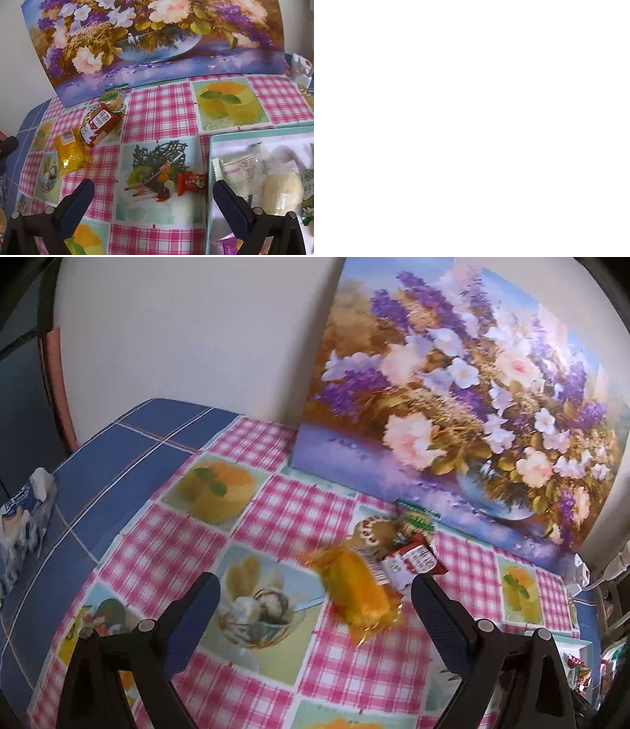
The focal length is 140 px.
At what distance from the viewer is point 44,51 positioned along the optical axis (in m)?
0.249

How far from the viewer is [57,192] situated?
20.7cm

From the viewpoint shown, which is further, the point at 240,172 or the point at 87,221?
the point at 87,221

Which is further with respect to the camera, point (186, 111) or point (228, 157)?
point (186, 111)

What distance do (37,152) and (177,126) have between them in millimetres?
393

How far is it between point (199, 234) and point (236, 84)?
0.255 metres

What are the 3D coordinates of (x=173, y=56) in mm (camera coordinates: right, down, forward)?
(34, -139, 254)

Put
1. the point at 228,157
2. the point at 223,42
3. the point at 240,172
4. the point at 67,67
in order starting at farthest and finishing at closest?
1. the point at 67,67
2. the point at 223,42
3. the point at 228,157
4. the point at 240,172

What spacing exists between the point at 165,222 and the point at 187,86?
0.233 m

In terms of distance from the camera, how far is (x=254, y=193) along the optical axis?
0.114 metres

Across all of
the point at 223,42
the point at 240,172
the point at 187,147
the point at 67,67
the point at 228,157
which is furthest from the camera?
the point at 67,67

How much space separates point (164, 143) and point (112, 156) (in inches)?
3.38

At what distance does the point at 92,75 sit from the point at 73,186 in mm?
244

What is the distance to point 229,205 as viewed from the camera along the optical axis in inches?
2.86

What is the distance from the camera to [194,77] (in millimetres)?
277

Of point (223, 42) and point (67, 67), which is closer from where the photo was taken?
point (223, 42)

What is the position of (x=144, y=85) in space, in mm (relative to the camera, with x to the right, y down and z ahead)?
(-28, -92, 305)

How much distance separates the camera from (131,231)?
0.144 meters

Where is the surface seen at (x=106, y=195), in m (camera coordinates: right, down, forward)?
(-0.074, 0.100, 0.182)

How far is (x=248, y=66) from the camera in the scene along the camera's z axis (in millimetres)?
233

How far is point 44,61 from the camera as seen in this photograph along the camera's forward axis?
26.9 cm

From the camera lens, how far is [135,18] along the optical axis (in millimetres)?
209

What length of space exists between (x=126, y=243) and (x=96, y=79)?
1.085 ft
